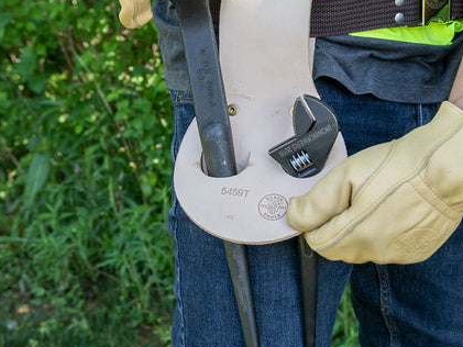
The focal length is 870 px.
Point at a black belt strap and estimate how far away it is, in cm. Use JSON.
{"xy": [386, 1], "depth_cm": 92.4}
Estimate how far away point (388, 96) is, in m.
0.934
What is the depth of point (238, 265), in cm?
88.3
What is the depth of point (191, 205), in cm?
88.0
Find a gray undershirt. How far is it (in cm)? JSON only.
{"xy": [344, 63], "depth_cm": 92.6}
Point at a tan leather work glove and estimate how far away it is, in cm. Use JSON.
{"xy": [404, 194], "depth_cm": 81.4}
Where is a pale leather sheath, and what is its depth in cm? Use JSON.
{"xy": [255, 119], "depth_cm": 91.0}
